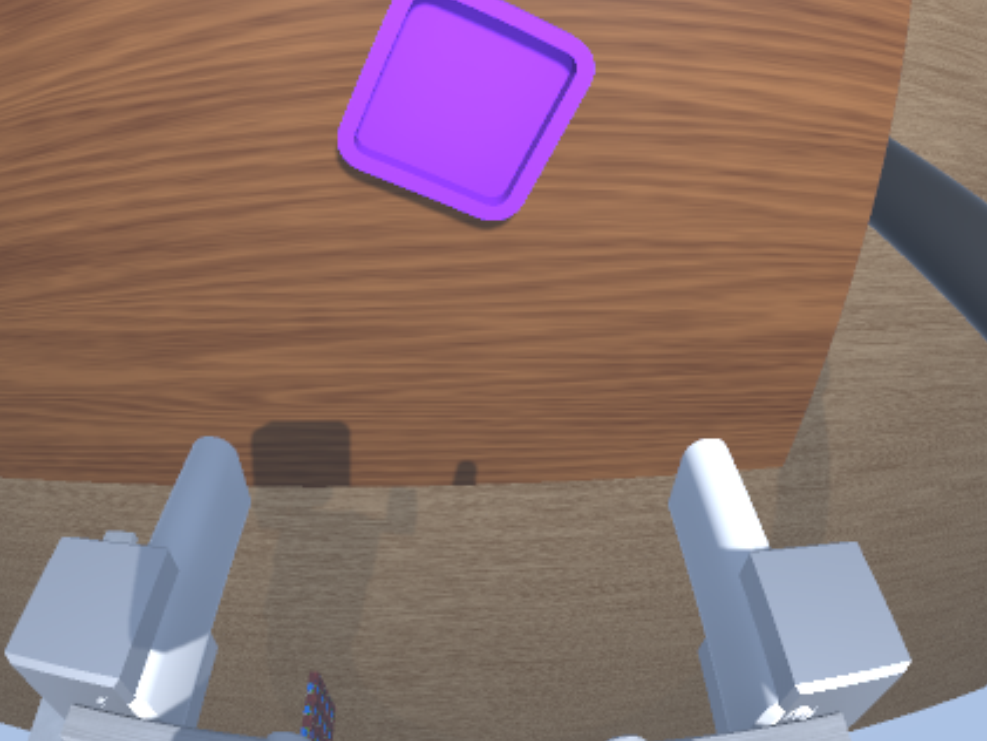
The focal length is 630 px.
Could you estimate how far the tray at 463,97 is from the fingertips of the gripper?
8.2 inches
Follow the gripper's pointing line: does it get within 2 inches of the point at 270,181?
no
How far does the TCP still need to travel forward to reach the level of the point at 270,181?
8.3 inches
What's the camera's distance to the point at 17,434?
16.2 inches
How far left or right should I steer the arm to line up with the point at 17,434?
12.9 inches left
